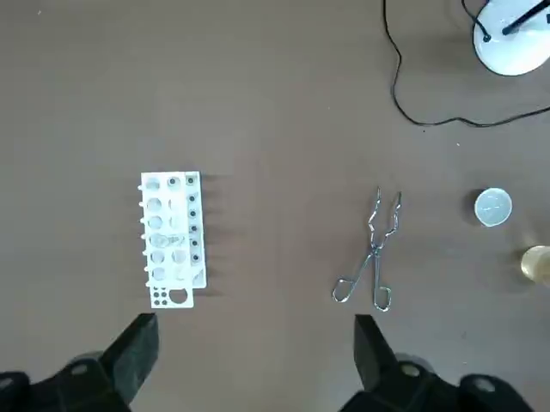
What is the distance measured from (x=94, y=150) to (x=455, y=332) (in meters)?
0.763

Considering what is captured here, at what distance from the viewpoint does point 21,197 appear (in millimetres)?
622

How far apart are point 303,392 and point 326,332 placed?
13.5 centimetres

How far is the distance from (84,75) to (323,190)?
1.565 feet

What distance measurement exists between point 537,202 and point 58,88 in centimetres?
89.5

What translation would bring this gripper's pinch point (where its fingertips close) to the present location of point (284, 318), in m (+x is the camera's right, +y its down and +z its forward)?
(0.023, 0.157, 0.487)

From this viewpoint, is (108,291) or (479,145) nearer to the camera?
(479,145)

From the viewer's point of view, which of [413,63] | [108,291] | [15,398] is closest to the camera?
[15,398]

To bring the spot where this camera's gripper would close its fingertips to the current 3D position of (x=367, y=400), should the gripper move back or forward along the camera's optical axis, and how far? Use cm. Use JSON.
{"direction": "back", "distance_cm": 8.0}

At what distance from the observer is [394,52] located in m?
0.577

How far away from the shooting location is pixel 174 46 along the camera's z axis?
0.584 metres

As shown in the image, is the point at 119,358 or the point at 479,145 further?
the point at 479,145

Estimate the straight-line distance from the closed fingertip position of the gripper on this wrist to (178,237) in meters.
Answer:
0.411

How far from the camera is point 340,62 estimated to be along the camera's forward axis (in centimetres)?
58.1

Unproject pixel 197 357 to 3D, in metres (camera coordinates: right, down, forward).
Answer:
(-0.157, 0.291, 0.657)

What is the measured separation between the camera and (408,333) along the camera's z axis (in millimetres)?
642

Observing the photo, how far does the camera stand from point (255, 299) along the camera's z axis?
0.639m

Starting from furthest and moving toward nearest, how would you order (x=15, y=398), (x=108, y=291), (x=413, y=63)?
(x=108, y=291), (x=413, y=63), (x=15, y=398)

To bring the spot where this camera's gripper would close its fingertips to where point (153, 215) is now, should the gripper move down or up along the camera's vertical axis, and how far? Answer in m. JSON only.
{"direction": "up", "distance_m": 0.044}

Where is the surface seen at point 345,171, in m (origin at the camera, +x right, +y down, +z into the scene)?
(0.124, -0.072, 0.605)

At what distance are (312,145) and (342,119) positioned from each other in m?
0.070

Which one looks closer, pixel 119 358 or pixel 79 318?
pixel 119 358

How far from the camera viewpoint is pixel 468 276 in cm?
62.5

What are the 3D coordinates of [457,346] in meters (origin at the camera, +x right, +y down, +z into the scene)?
(0.352, 0.264, 0.643)

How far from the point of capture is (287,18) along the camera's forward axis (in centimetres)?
57.4

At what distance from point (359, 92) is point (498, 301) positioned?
474mm

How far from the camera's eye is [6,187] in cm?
62.0
